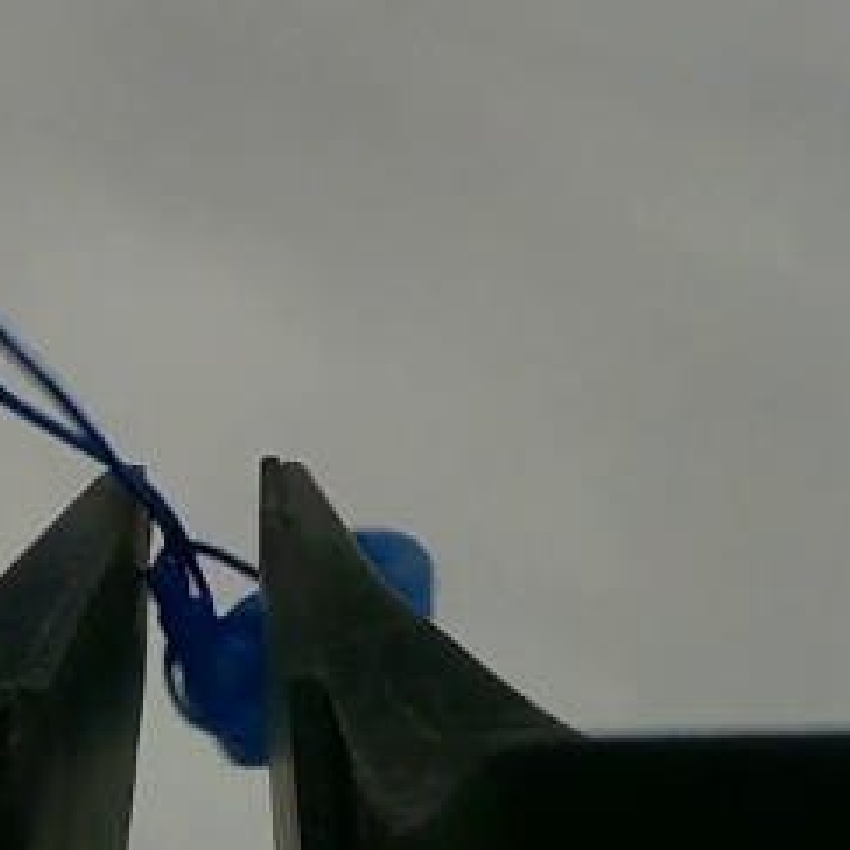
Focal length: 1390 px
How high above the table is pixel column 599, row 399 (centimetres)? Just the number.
0.0

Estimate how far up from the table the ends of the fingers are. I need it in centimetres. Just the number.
21.1

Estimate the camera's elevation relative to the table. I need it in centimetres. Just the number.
32.6

